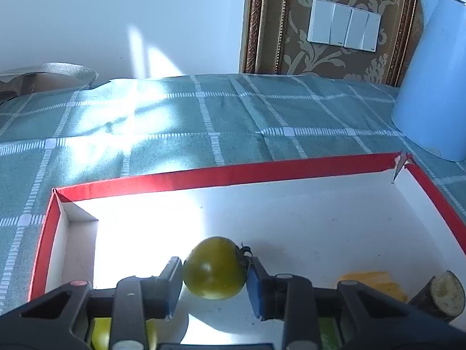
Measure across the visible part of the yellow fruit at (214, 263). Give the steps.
Actual size ~ 3.1 cm
Endpoints: (214, 236), (214, 299)
Size in pixels = 299 - 236 = 63 px
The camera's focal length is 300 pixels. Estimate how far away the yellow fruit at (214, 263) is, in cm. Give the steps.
Depth = focal length * actual size / size in pixels = 300 * 3.1 / 63 = 14.8 cm
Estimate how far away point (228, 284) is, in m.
0.136
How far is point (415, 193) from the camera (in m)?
0.238
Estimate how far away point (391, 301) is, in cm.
7.7
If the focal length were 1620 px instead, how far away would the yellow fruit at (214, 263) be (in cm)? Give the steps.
Depth = focal length * actual size / size in pixels = 1620 * 3.1 / 63 = 79.7 cm
